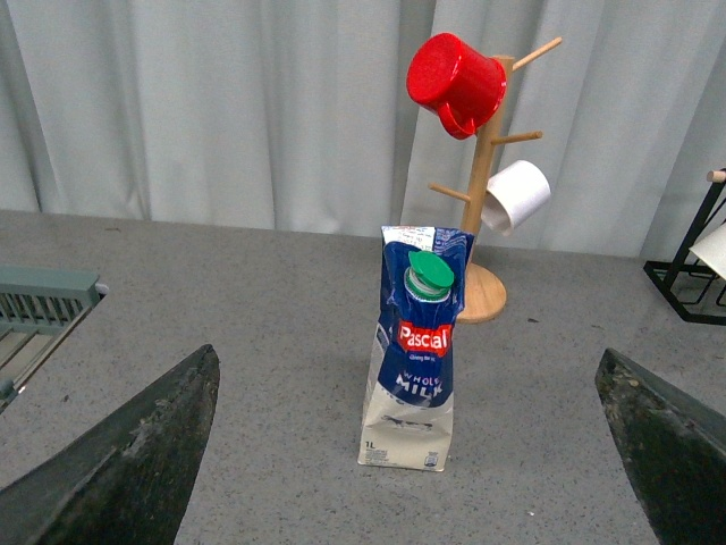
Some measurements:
Relative to my fingertips, how far to the side is the red cup? Give it in m. Digits only. Use signs: + is left.
-0.075

How far forward along the gripper's axis does the milk sit relative to the gripper's fingertips? Give it in m. Digits only.
0.148

Say whether the arm needs to shift left or right to align with the milk.
right

How far forward is the red cup, measured from the fingertips along where the gripper points? Give it in m. Digits only.
0.357

